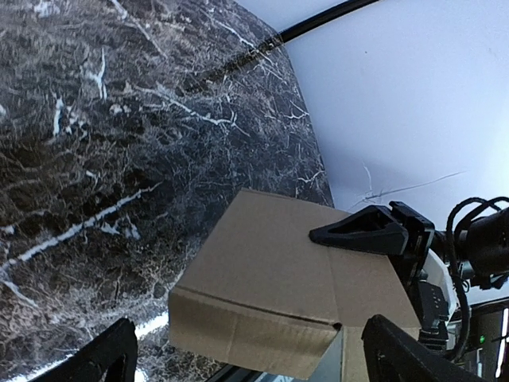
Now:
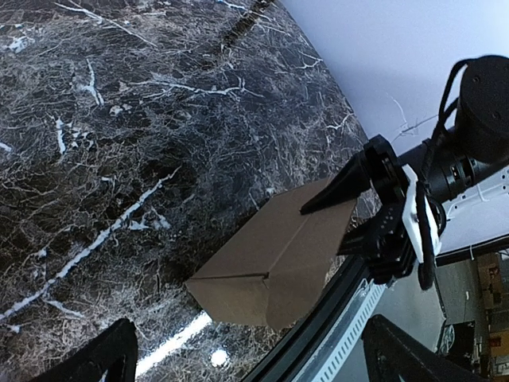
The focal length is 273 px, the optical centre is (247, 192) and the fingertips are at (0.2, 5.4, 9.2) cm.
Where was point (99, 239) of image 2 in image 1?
[70, 232]
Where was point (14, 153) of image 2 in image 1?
[8, 117]
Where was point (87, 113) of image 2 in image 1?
[89, 103]
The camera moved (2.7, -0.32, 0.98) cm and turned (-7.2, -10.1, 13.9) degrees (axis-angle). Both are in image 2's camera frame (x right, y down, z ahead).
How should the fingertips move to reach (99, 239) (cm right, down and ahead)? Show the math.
Same point in image 1: (70, 232)
Lens distortion: too large to triangulate
Depth ≈ 22.1 cm
Right of the camera ≈ -13.4 cm
Down from the camera ≈ 4.3 cm
Offset = (right, down, depth) − fingertips = (-13.4, 4.3, 22.1) − (0.2, 5.4, 9.2) = (-13.6, -1.1, 12.9) cm
Between the fingers? no
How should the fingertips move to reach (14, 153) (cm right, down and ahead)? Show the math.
Same point in image 1: (8, 117)
Lens distortion: large, but it mostly cancels out here
With the camera's turn undone = (8, 117) rotated by (7.2, 10.1, -13.9) degrees = (64, 140)
Disparity in x = 64 − 14 = 50 px
Pixels from centre = 64 − 247 = -183 px
Depth = (focal length × move right − pixels from centre × move ahead) / disparity = (273 × 2.7 − (-183) × 0.98) / 50 = (737.1 − (-179.34)) / 50 = 916.44 / 50 = 18.3 cm
Right of the camera ≈ -21.1 cm
Down from the camera ≈ -3.5 cm
Offset = (right, down, depth) − fingertips = (-21.1, -3.5, 18.3) − (0.2, 5.4, 9.2) = (-21.3, -8.9, 9.1) cm
Between the fingers? no
